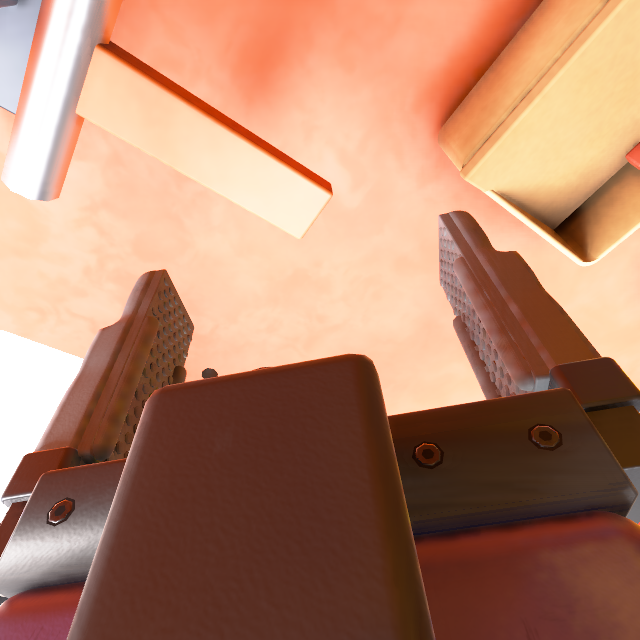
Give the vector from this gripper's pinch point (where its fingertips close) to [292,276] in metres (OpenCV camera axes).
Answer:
(-0.018, -0.020, 0.205)

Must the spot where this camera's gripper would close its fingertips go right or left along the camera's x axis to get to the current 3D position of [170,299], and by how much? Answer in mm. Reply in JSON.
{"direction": "left", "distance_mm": 47}

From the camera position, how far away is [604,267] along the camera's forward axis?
1.224 ft

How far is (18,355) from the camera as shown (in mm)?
1438

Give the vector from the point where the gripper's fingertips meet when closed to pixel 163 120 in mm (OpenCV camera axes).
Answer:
(-61, -67, 24)

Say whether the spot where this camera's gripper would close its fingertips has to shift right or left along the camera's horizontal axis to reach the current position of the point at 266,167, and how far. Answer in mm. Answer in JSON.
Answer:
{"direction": "left", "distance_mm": 19}

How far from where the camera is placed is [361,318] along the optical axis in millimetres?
395

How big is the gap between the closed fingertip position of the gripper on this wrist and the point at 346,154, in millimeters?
175

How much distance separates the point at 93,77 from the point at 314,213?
0.105 meters

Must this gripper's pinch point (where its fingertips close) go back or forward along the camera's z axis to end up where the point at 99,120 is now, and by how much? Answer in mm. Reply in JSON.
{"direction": "forward", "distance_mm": 22}

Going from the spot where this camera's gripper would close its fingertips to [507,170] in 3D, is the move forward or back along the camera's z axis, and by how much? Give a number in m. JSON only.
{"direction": "forward", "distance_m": 0.094}

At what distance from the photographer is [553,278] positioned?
1.239 ft

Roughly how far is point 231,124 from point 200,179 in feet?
0.092

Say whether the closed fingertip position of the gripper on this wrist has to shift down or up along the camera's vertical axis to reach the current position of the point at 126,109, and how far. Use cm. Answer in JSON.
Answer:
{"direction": "up", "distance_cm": 7.0}

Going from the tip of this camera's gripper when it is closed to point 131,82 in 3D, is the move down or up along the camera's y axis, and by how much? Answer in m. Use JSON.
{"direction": "up", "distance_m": 0.078}

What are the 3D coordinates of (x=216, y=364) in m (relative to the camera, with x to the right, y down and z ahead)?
(-0.101, 0.043, 0.423)

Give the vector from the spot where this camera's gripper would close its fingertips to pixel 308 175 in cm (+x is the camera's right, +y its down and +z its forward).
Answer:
(-0.1, -5.1, 4.5)

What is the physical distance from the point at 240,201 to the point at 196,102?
4.5cm

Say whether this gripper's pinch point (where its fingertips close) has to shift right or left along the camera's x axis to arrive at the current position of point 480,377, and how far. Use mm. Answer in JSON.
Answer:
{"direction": "right", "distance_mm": 49}

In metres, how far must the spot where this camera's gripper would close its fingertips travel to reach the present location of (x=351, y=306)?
0.231
